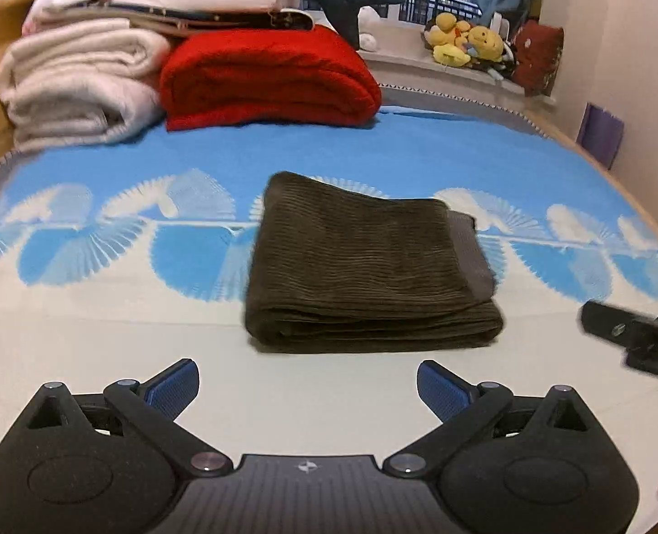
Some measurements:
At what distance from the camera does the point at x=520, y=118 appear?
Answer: 120.4 centimetres
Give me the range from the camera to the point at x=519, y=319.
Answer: 42.0 centimetres
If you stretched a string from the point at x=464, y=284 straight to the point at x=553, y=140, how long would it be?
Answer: 112.6 centimetres
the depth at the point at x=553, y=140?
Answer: 104.6 centimetres
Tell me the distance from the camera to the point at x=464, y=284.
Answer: 36.5 centimetres
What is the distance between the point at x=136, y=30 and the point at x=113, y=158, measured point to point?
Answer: 36.7 centimetres
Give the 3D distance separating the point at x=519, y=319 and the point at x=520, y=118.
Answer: 121.3 centimetres
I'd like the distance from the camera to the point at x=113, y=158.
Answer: 66.7 centimetres
